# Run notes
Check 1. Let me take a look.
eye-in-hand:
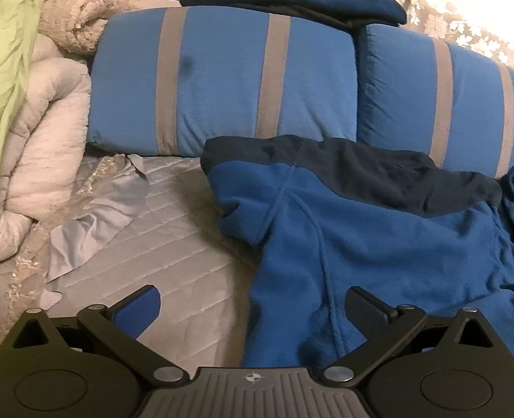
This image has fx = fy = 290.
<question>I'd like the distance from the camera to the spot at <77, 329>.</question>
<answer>I'd say 7.5 cm.</answer>
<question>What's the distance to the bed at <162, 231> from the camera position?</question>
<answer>39.7 cm from the camera.</answer>
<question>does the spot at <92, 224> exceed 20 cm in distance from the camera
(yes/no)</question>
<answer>yes</answer>
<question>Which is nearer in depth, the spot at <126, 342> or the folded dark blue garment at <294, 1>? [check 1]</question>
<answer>The spot at <126, 342> sits closer.</answer>
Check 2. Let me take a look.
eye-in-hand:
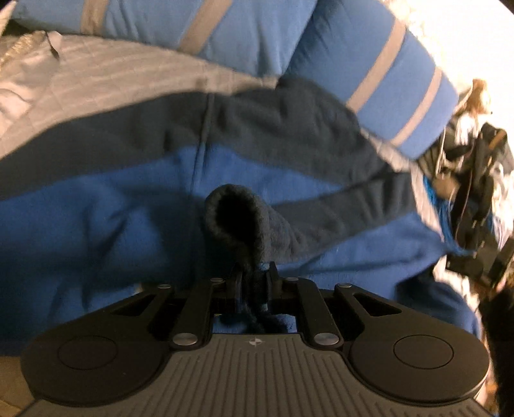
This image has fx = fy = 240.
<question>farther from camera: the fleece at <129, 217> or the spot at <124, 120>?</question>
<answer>Farther: the spot at <124, 120></answer>
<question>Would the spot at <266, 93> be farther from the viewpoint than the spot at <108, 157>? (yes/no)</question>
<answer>yes</answer>
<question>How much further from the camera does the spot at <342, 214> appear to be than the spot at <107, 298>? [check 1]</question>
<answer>Just about 6.3 cm.</answer>
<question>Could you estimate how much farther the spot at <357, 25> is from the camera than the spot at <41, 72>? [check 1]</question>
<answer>Around 14.8 cm deeper.</answer>
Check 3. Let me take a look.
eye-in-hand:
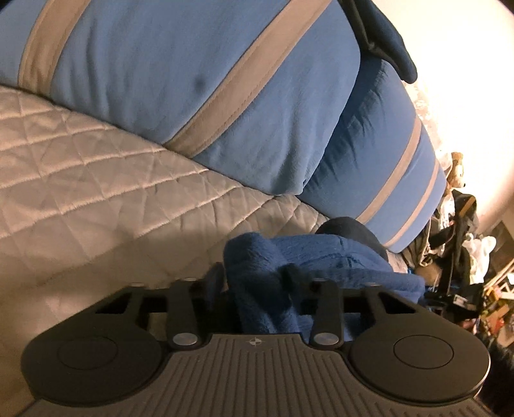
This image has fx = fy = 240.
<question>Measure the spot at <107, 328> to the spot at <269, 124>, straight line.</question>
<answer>About 25.5 cm apart.</answer>
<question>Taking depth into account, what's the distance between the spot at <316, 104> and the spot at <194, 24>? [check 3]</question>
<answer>About 18.4 cm.</answer>
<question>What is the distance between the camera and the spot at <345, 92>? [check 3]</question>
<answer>Looks like 31.2 cm.</answer>
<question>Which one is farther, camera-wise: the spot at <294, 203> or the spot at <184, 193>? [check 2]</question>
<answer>The spot at <294, 203> sits farther back.</answer>
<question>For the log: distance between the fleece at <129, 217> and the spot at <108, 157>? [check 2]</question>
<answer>Around 7.6 cm.</answer>
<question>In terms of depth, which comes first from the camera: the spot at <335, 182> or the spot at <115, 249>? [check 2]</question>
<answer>That would be the spot at <115, 249>.</answer>
